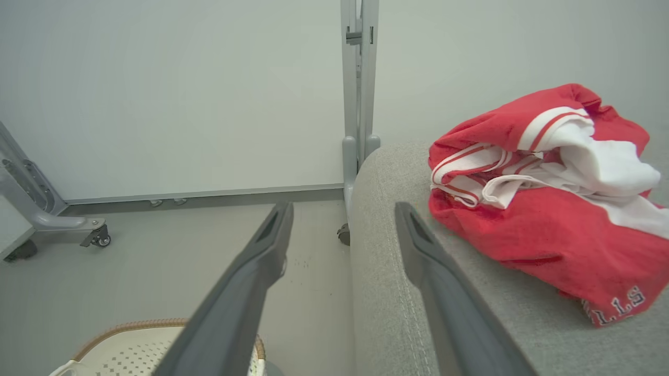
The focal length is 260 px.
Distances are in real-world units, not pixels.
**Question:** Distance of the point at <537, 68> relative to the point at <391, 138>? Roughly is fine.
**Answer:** 0.40 meters

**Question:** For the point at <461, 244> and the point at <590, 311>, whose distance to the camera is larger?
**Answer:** the point at <461, 244>

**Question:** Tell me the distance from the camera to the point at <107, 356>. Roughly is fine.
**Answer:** 0.39 meters

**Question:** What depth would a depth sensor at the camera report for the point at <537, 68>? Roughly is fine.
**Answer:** 0.63 meters

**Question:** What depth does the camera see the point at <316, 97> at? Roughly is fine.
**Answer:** 0.66 meters

